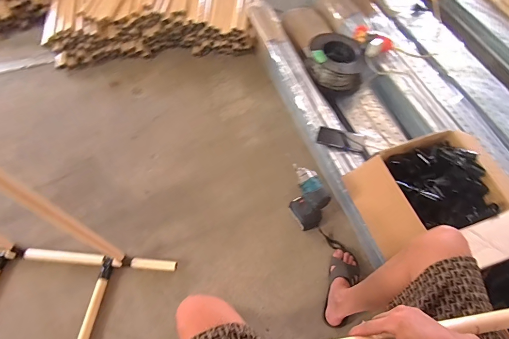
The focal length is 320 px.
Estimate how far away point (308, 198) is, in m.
1.01
